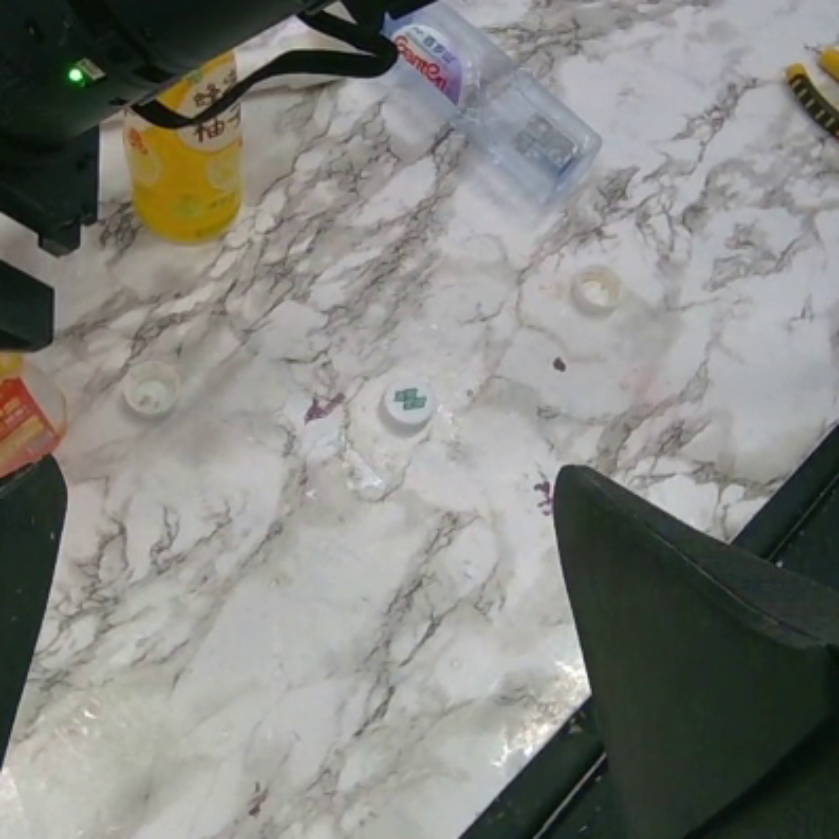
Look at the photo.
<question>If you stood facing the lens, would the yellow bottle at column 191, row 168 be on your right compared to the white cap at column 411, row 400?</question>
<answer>yes</answer>
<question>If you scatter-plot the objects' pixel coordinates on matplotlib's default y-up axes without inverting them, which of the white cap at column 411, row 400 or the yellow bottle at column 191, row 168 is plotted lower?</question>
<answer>the yellow bottle</answer>
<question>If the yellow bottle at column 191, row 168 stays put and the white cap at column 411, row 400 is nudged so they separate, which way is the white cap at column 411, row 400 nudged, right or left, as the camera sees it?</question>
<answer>right</answer>
